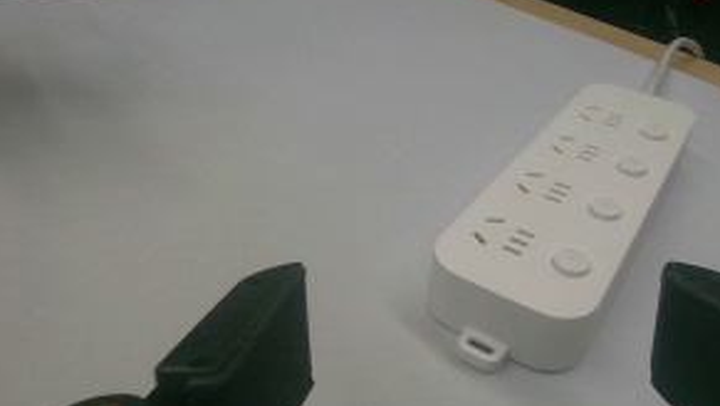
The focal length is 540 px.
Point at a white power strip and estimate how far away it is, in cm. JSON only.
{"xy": [533, 248], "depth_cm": 21.0}
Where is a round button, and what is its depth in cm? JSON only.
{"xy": [572, 266], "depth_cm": 20.2}
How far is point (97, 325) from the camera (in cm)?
20.8
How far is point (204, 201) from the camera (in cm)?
27.0
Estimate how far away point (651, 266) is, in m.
0.255
